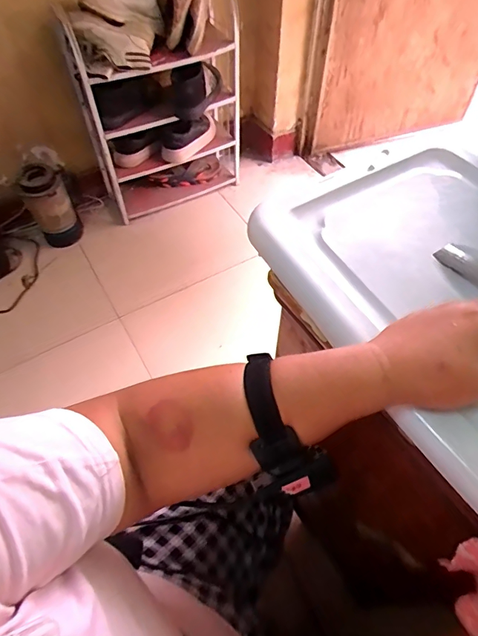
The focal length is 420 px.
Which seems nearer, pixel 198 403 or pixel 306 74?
pixel 198 403

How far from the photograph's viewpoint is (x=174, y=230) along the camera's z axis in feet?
5.245

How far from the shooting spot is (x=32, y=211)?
1.311 meters

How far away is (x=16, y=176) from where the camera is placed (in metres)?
1.269

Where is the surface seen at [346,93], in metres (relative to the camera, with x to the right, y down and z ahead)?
(0.432, -0.898, 1.667)

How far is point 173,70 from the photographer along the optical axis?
48.10 inches

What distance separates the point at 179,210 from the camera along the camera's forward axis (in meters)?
1.585

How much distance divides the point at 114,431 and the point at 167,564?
0.913 feet

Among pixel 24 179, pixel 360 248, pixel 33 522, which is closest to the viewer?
pixel 33 522

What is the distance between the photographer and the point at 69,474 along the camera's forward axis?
266 mm

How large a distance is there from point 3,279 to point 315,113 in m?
1.317

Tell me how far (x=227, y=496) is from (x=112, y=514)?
30.3cm

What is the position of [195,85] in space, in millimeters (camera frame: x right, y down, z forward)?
(-128, -685, 1226)

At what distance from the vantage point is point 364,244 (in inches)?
17.89

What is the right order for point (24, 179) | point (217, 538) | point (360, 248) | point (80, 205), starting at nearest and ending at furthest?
point (360, 248) → point (217, 538) → point (24, 179) → point (80, 205)

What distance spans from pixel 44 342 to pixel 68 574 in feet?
3.634

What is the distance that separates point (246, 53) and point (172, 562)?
1.585 m

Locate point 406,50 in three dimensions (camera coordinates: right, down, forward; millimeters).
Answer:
(644, -1029, 1602)

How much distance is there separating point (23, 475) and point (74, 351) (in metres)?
1.121

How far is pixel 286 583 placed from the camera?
2.953 ft

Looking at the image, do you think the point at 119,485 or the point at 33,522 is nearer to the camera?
the point at 33,522

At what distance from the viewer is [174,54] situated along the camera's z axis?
4.073 feet
